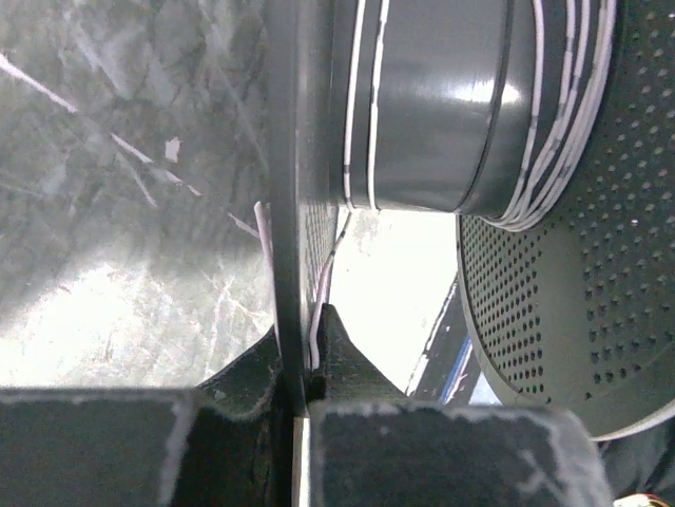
range to the spot at pixel <197, 249>: 0.19 m
deeper object, the spot at pixel <358, 258> vs the spot at pixel <543, 386>: The spot at pixel <358, 258>
spatial distance the spot at pixel <661, 299> to the spot at pixel <2, 352>: 0.18 m
point-to-point distance the spot at pixel <543, 386>–the spot at pixel <197, 249>: 0.14 m
the spot at pixel <661, 299> distance from viewpoint: 0.09 m
farther from camera (the spot at pixel <244, 181> vs the spot at pixel <667, 337>): The spot at pixel <244, 181>
